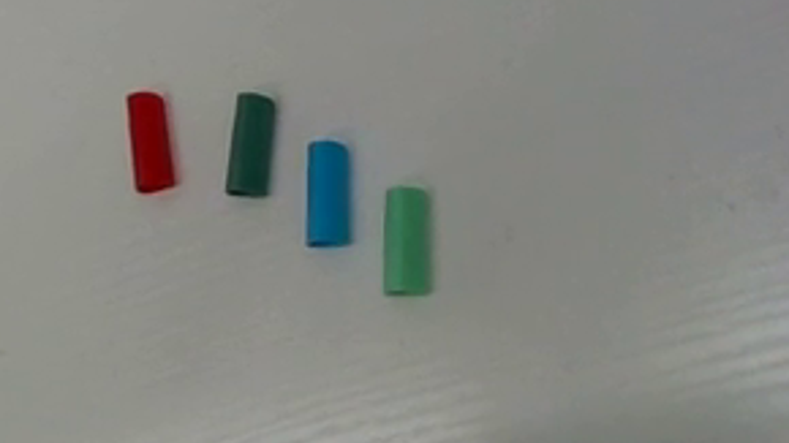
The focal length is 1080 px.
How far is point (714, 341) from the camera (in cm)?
28.0
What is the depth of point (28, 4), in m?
0.364
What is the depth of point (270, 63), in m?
0.330
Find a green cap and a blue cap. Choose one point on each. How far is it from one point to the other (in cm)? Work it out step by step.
Green cap: at (406, 205), depth ≈ 30.8 cm
Blue cap: at (327, 156), depth ≈ 31.6 cm
Gap across the image ≈ 2.7 cm
Depth gap = 31.6 − 30.8 = 0.8 cm
Straight-line distance = √(gap across the image² + depth gap²) = √(2.7² + 0.8²) = 2.8 cm
